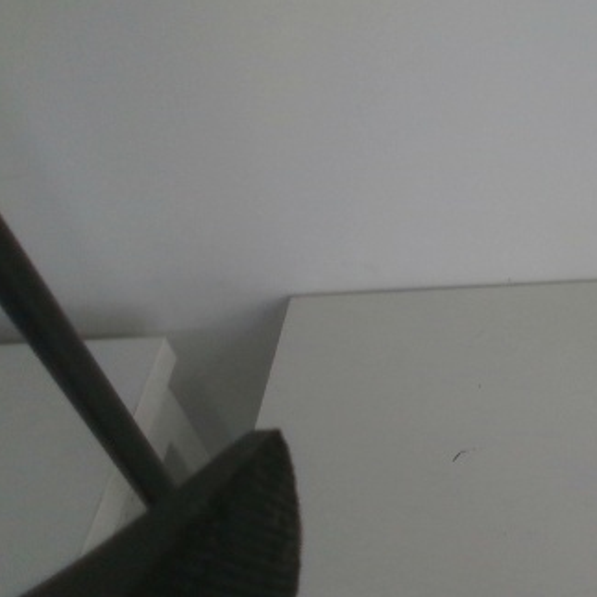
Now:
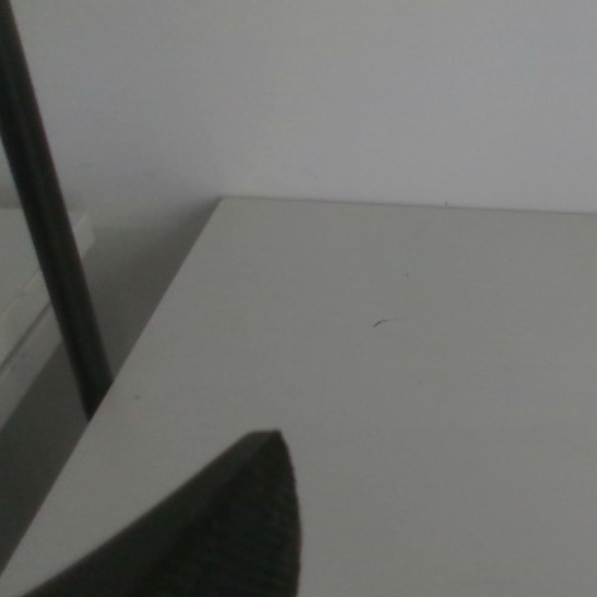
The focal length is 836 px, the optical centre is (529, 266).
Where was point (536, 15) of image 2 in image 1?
[587, 104]
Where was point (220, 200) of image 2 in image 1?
[290, 299]
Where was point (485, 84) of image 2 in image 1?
[539, 172]
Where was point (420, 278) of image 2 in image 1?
[496, 384]
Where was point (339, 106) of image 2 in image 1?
[392, 208]
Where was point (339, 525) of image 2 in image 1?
out of view
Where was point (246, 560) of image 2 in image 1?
on the gripper
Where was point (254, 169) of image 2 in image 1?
[317, 270]
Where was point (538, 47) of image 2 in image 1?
[592, 133]
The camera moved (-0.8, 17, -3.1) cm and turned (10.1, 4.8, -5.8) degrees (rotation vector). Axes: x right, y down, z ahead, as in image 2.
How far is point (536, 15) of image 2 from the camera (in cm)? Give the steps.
Same point in image 1: (587, 104)
Lens distortion: small
Corrected for the turn = (587, 104) rotated by (-10.1, -4.8, 5.8) degrees = (525, 256)
Shift in y = 256 - 15 = 241 px
Pixels from centre = 256 - 266 = -10 px
Depth = (focal length * move down - pixels from centre * move ahead) / shift = (836 * 17 - (-10) * (-3.1)) / 241 = (14212 - 31) / 241 = 14181 / 241 = 58.8 cm
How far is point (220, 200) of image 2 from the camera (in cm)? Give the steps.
Same point in image 1: (290, 299)
Lens distortion: small
Corrected for the turn = (290, 299) rotated by (-10.1, -4.8, 5.8) degrees = (196, 423)
Shift in y = 423 - 200 = 223 px
Pixels from centre = 423 - 266 = 157 px
Depth = (focal length * move down - pixels from centre * move ahead) / shift = (836 * 17 - 157 * (-3.1)) / 223 = (14212 - (-486.7)) / 223 = 14698.7 / 223 = 65.9 cm
